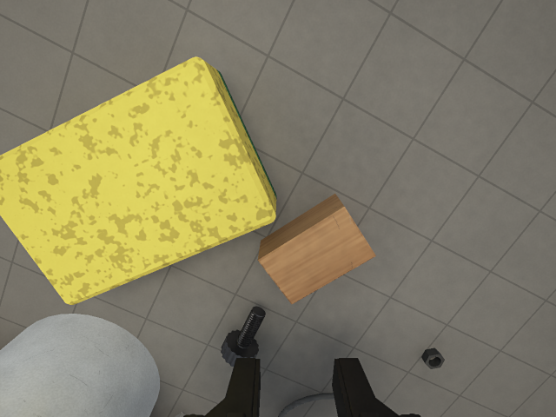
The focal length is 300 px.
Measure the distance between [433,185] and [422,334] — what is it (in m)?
0.086

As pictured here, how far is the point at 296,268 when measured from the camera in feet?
0.441

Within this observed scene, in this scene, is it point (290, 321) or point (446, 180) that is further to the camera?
point (290, 321)

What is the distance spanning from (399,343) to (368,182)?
0.097 metres

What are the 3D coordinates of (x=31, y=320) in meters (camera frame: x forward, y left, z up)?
(0.172, 0.139, -0.063)

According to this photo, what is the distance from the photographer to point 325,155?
14.3 centimetres

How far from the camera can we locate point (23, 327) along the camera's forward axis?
174 mm

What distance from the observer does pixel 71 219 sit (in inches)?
4.67

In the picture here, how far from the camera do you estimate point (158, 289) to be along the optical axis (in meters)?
0.166

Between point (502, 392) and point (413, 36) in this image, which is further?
point (502, 392)

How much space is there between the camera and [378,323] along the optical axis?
0.171 m

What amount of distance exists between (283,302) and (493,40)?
0.512ft

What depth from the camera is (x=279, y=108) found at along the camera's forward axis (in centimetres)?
13.7

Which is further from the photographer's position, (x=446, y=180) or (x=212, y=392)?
(x=212, y=392)

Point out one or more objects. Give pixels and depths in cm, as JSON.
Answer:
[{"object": "block", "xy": [314, 249], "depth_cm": 13.2}, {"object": "nut", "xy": [434, 361], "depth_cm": 17.5}, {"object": "sponge", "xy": [136, 183], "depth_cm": 11.4}, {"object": "bolt", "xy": [243, 340], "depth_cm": 16.0}]

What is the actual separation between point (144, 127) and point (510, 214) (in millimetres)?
171

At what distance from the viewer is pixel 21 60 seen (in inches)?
5.22

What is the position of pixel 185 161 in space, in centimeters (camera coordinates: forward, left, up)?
(11.2, 3.4, 1.7)
